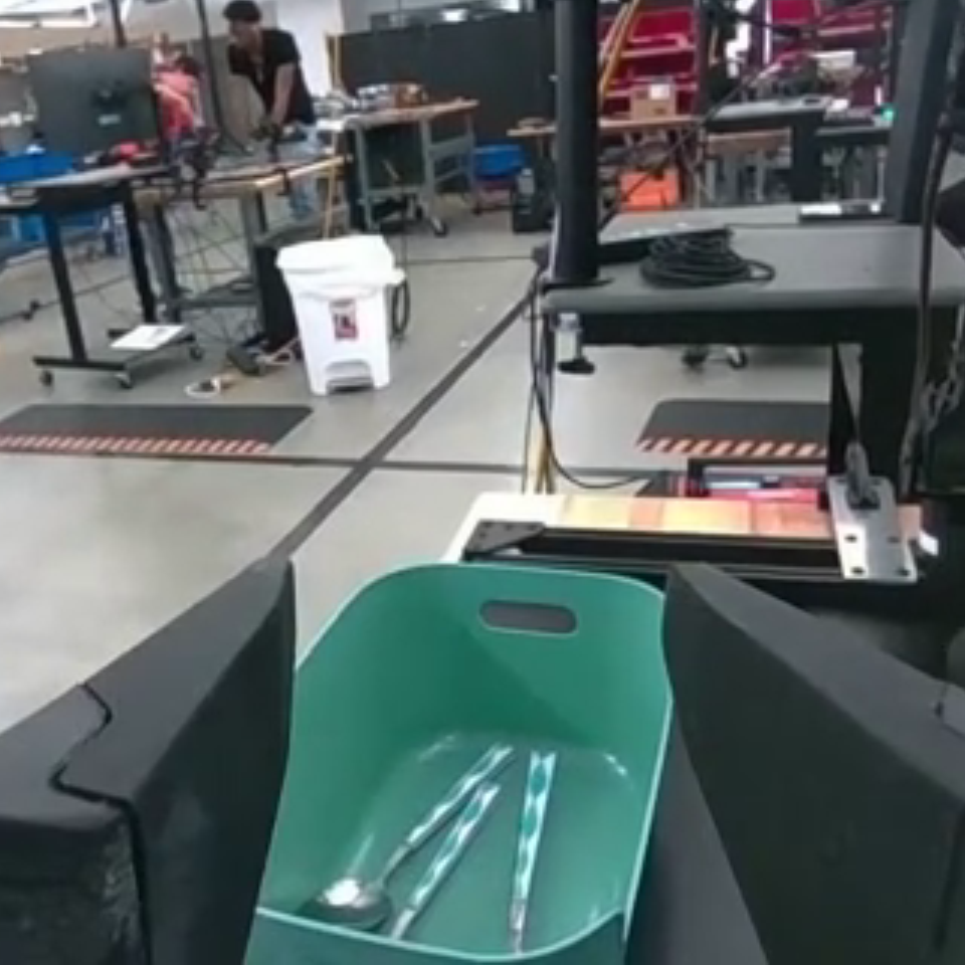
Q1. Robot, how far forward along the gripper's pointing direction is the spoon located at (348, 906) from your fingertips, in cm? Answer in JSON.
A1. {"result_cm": 28.1}

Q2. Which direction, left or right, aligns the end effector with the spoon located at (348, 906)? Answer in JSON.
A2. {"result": "left"}

